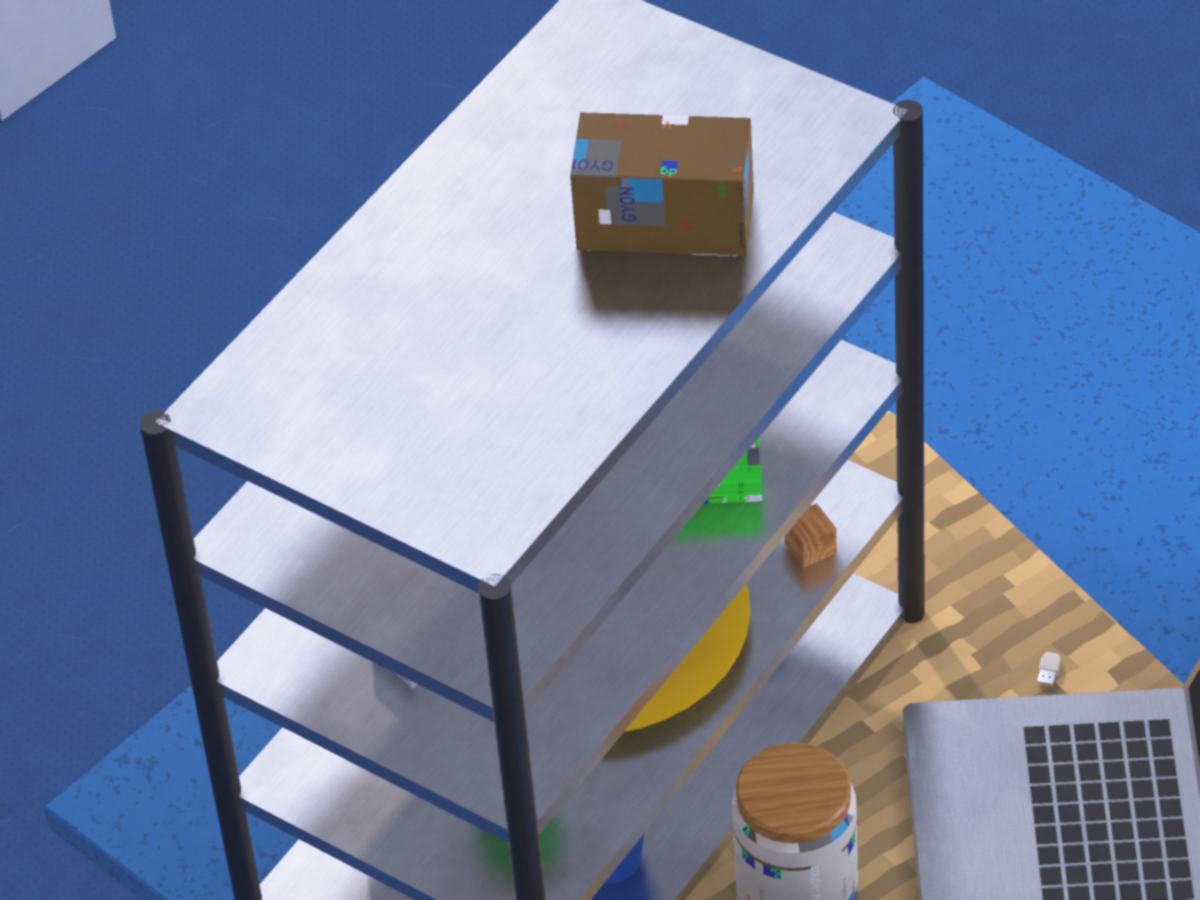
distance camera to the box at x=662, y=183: 2.95 m.
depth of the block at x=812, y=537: 3.31 m.
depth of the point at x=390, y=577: 3.00 m.
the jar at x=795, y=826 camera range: 3.17 m.
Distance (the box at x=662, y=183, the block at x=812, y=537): 0.45 m.
